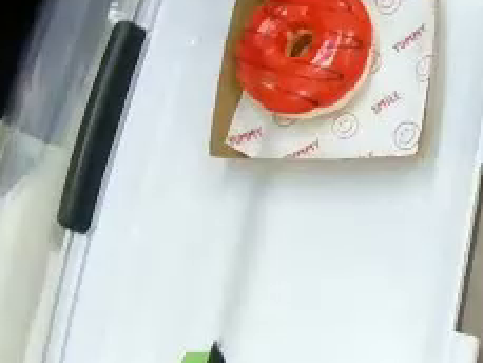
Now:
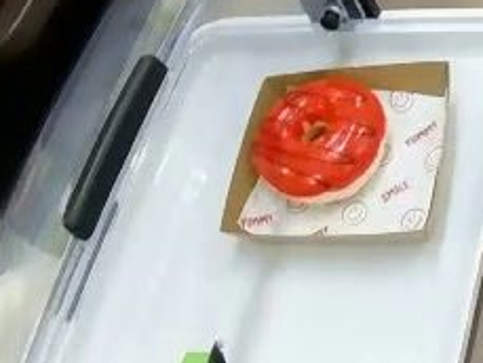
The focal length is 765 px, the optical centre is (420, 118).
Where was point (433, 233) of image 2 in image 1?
[427, 149]
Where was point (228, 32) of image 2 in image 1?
out of view
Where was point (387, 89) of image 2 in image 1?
out of view
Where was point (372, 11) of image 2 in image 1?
out of view
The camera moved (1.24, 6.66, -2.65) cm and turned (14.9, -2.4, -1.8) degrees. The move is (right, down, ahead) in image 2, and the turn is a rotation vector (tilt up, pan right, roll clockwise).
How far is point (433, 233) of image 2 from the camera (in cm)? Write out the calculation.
Same point in image 1: (427, 149)
Lens distortion: small
Without the rotation = (427, 149) rotated by (-14.9, 2.4, 1.8) degrees = (456, 356)
Shift in y = 356 − 233 = 123 px
Pixels from centre = 356 − 118 = 238 px
Depth = (focal length × move down − pixels from centre × move ahead) / shift = (765 × 6.66 − 238 × (-2.65)) / 123 = (5094.9 − (-630.7)) / 123 = 5725.6 / 123 = 46.5 cm
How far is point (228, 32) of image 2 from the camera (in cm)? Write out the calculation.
Same point in image 1: out of view, so can't triangulate
Depth by eye ≈ 61.0 cm
